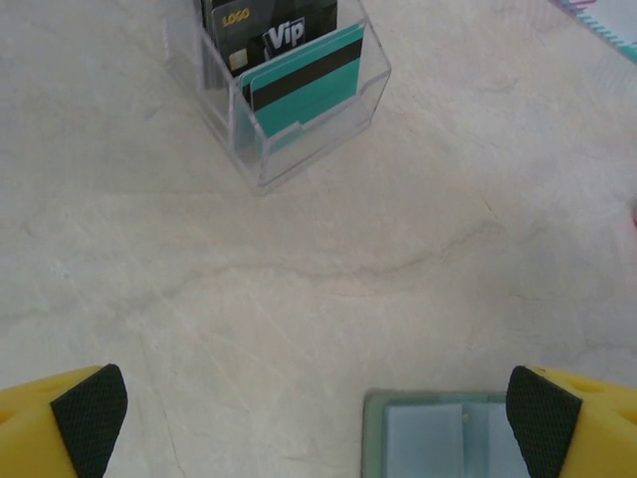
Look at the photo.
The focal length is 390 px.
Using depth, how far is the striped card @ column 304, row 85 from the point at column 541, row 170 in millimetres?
around 252 millimetres
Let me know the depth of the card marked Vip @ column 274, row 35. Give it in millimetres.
around 209 millimetres
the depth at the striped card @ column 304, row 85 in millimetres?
around 224 millimetres
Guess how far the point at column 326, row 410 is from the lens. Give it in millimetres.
around 234 millimetres
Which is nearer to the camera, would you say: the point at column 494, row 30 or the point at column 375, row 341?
the point at column 375, row 341
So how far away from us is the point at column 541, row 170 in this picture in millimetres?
around 354 millimetres
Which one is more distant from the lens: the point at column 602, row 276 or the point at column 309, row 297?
the point at column 602, row 276
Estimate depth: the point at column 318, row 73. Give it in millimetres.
around 225 millimetres
